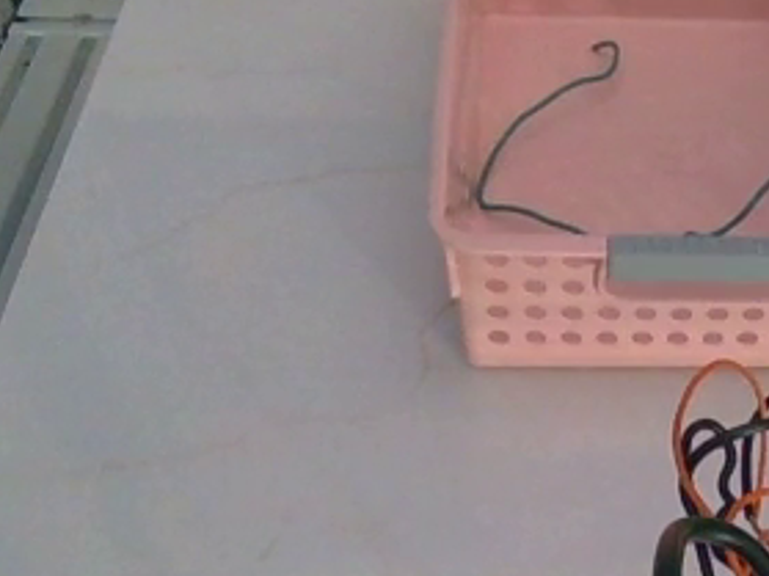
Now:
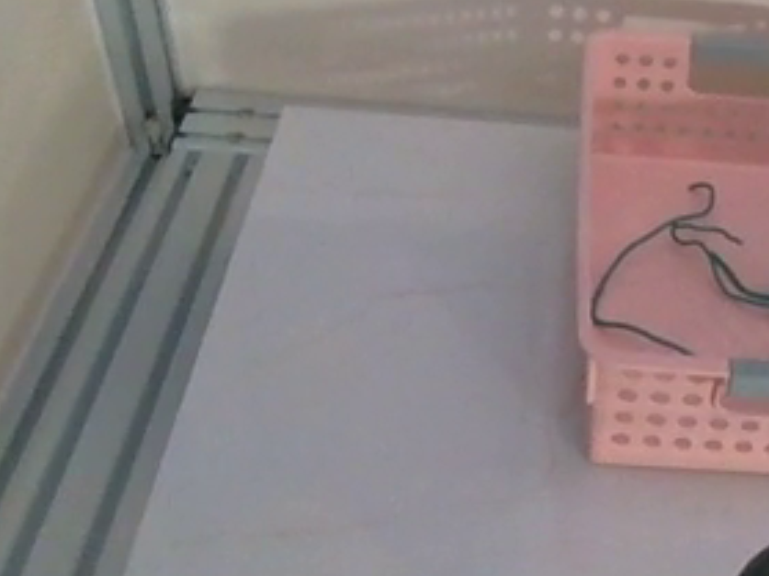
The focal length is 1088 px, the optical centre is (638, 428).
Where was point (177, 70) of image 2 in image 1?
out of view
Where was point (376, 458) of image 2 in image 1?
[223, 374]
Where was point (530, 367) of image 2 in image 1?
[405, 261]
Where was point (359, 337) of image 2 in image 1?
[209, 237]
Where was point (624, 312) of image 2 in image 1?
[513, 193]
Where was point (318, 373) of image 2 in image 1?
[160, 280]
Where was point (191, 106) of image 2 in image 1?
out of view
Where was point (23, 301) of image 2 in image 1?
out of view
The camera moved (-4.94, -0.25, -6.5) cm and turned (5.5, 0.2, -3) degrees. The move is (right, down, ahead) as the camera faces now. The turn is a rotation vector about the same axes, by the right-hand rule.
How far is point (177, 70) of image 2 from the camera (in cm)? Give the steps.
Same point in image 1: out of view, so can't triangulate
Depth ~ 73.2 cm
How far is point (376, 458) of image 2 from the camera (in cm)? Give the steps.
Same point in image 1: (223, 374)
Lens distortion: small
Without the rotation = (223, 374) rotated by (-5.5, -0.2, 3) degrees = (220, 457)
Disparity in x = 220 - 376 = -156 px
Pixels from centre = 220 - 638 = -418 px
Depth = (focal length * move right - pixels from centre * move ahead) / disparity = (1088 * (-4.94) - (-418) * (-6.5)) / (-156) = (-5374.72 - 2717) / (-156) = -8091.72 / (-156) = 51.9 cm
